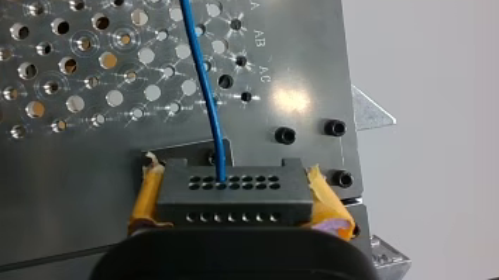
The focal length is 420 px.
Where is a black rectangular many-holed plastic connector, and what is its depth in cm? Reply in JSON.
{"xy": [264, 199], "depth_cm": 10.8}
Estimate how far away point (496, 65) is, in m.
0.301
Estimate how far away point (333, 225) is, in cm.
11.0
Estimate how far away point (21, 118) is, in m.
0.218
